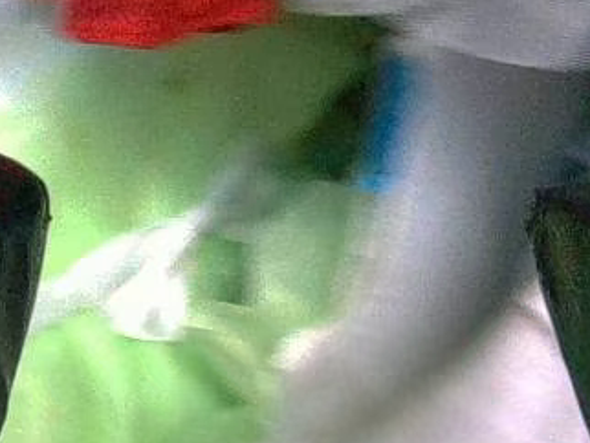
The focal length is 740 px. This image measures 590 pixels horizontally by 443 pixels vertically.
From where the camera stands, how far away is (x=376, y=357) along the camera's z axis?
0.278m

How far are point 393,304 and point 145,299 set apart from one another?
0.577 feet

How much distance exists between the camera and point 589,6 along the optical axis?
15.0 centimetres

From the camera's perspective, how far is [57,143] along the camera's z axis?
33.8 cm

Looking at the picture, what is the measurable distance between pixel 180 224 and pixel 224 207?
28 millimetres

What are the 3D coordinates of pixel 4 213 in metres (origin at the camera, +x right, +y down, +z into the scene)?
(-0.032, -0.001, 0.079)

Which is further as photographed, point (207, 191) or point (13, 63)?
point (207, 191)

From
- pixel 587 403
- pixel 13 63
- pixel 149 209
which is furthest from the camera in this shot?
pixel 149 209

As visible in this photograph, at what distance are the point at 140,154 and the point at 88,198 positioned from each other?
0.111 feet

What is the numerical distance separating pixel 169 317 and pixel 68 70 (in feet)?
0.498

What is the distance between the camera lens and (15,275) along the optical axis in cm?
8.5

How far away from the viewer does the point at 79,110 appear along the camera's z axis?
339mm

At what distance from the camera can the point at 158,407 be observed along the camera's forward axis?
41.0 centimetres

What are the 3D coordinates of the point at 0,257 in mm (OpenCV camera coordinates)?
(-32, 4, 78)

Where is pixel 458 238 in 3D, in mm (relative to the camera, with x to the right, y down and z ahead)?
(54, 5, 253)

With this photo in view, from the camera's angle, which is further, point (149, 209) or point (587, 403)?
point (149, 209)

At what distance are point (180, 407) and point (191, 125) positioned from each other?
158 millimetres

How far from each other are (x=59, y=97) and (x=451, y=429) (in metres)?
0.232

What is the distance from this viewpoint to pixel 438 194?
0.244m

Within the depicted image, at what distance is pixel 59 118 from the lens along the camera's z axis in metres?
0.335

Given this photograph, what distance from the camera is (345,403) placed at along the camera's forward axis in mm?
288

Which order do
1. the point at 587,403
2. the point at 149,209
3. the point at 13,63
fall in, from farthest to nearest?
1. the point at 149,209
2. the point at 13,63
3. the point at 587,403

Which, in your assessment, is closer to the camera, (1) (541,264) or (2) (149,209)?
(1) (541,264)
